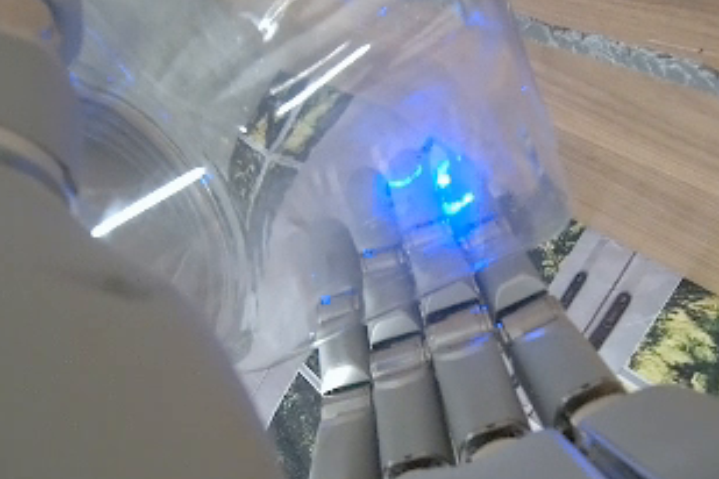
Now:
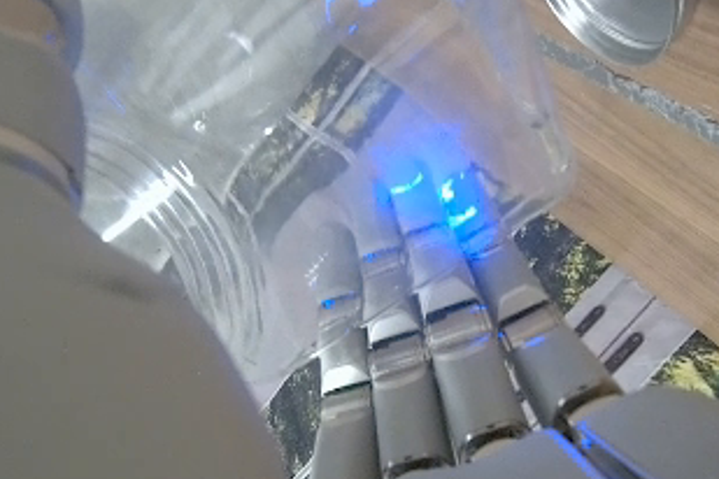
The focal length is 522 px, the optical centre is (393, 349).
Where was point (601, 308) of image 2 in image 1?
[582, 274]
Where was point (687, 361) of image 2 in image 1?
[679, 312]
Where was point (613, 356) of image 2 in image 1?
[602, 322]
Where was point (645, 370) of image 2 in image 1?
[638, 329]
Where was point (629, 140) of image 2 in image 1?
[580, 95]
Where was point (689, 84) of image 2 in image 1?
[632, 21]
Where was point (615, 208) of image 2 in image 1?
[578, 169]
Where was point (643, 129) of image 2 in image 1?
[592, 79]
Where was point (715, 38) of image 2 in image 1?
out of view
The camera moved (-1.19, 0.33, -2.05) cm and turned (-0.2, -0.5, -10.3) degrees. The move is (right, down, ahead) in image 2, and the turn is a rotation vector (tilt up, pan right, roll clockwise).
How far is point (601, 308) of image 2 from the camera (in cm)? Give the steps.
Match in image 1: (582, 274)
Lens distortion: small
Corrected for the turn = (582, 274) rotated by (0.2, 0.5, 10.3) degrees = (598, 307)
Parallax in x = 598 − 601 = -3 px, too small to triangulate
Estimated depth ≈ 51.9 cm
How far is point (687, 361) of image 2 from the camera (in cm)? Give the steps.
Match in image 1: (679, 312)
Lens distortion: small
Corrected for the turn = (679, 312) rotated by (0.2, 0.5, 10.3) degrees = (687, 362)
Parallax in y = 362 − 361 = 1 px, too small to triangulate
Estimated depth ≈ 46.8 cm
